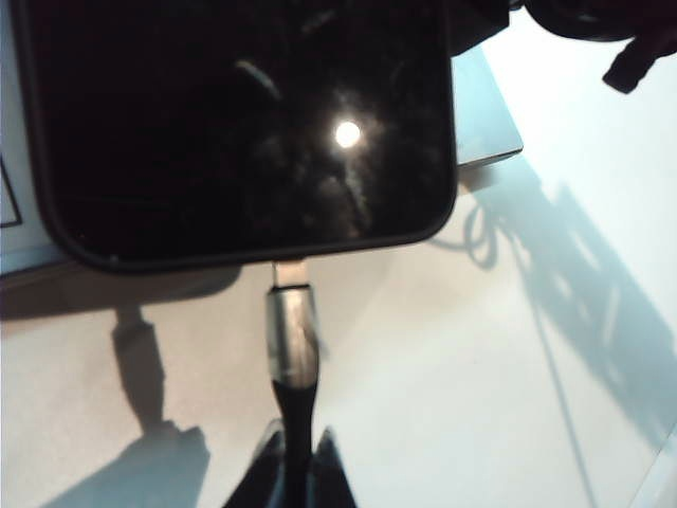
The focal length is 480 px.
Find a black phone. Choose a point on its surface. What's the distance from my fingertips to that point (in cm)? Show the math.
Where the fingertips would meet: pixel (300, 447), depth ≈ 9.5 cm
Black phone: pixel (205, 131), depth ≈ 8.5 cm
Forward = object depth − fingertip depth = 8.5 − 9.5 = -1.0 cm
Right of the fingertips ≈ -1.6 cm
Down from the fingertips ≈ -6.0 cm
Straight-line distance = √(forward² + right² + down²) = √((-1.0)² + (-1.6)² + (-6.0)²) = 6.3 cm
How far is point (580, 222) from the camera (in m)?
0.326
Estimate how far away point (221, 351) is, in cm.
15.2
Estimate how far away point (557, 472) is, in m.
0.231
